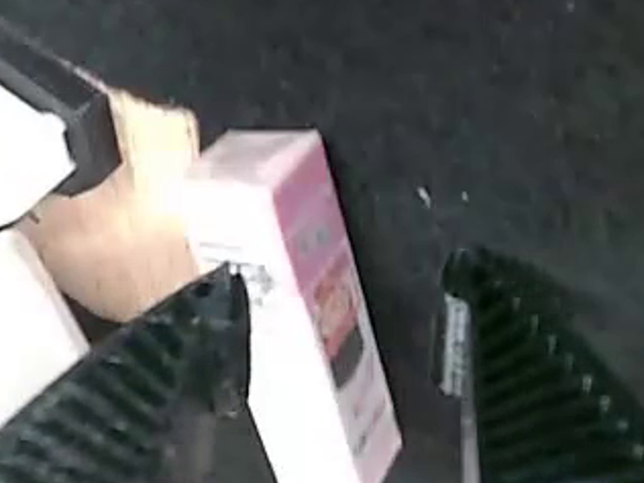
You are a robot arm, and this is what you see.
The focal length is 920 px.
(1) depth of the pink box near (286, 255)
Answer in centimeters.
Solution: Around 12.2 cm.
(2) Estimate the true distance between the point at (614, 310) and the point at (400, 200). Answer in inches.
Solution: That's roughly 1.3 in.
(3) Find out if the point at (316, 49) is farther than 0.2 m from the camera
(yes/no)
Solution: no
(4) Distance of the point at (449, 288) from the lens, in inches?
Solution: Its depth is about 5.0 in.
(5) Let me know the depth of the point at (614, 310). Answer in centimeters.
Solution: The point at (614, 310) sits about 12.7 cm away.
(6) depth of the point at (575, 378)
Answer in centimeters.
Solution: Somewhere near 10.7 cm.
